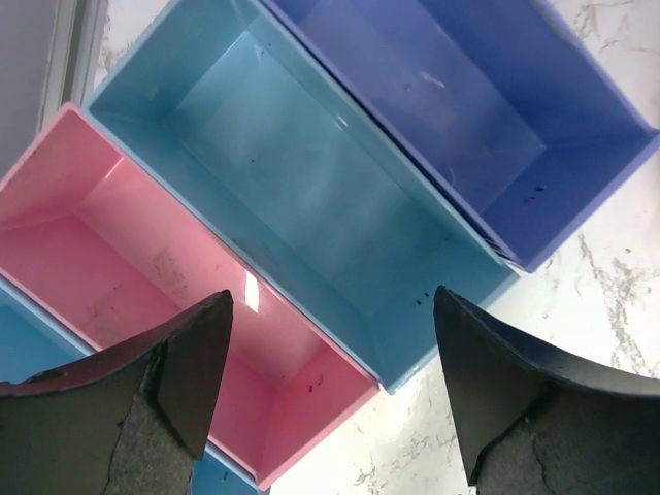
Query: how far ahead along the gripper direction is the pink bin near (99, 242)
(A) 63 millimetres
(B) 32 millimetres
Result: A
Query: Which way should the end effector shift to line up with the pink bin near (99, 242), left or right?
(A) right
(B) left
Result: B
